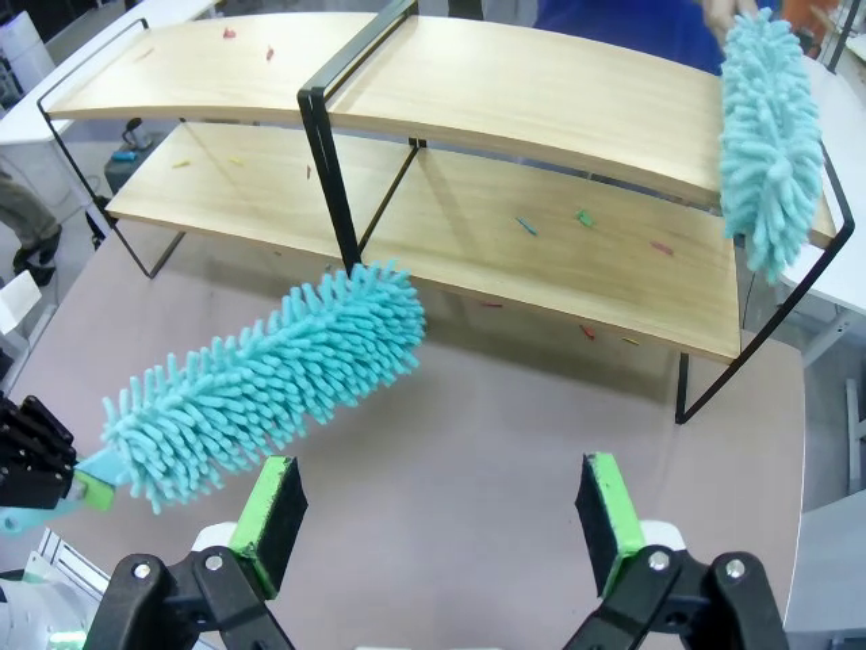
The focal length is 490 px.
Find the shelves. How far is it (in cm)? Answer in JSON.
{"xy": [540, 95], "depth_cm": 33.3}
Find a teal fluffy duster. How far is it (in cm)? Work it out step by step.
Location: (271, 387)
Edges: (235, 336), (295, 436)
Apparent span = √((295 - 235)² + (436 - 336)²) = 117 px
Physical span ≈ 9.1 cm
Distance = focal length × physical span / apparent span = 490 × 9.1 / 117 = 38.1 cm
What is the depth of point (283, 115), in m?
0.346
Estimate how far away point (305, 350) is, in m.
0.362
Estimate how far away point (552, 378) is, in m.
0.590
